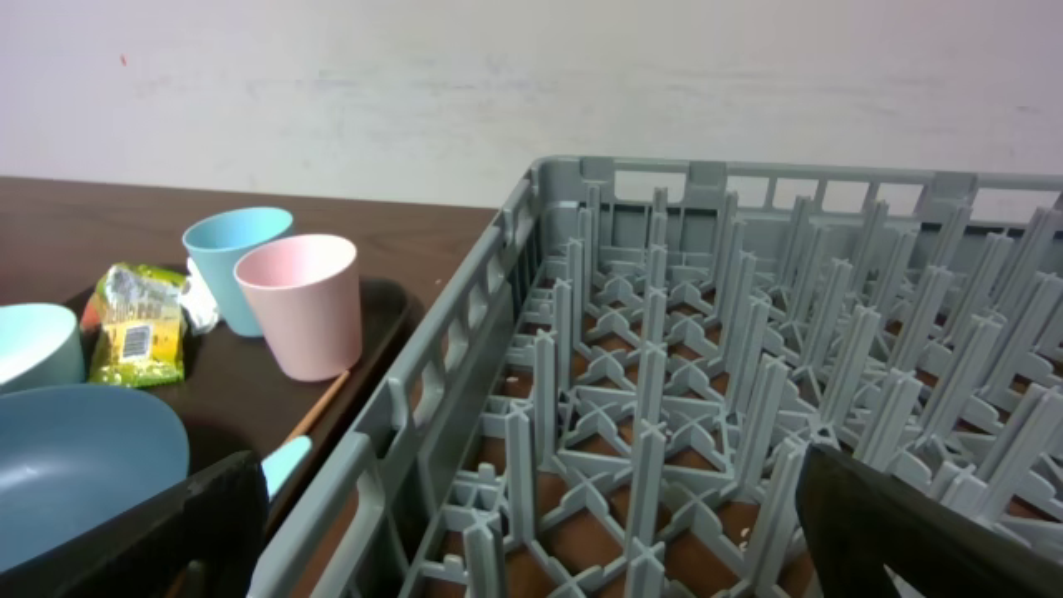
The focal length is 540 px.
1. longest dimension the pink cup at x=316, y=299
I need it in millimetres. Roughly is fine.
The overall length of the pink cup at x=316, y=299 works out to 100 mm.
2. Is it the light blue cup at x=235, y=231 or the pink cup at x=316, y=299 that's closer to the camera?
Between the light blue cup at x=235, y=231 and the pink cup at x=316, y=299, the one more in the foreground is the pink cup.
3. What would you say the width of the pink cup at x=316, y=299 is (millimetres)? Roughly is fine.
The pink cup at x=316, y=299 has a width of 66 mm.
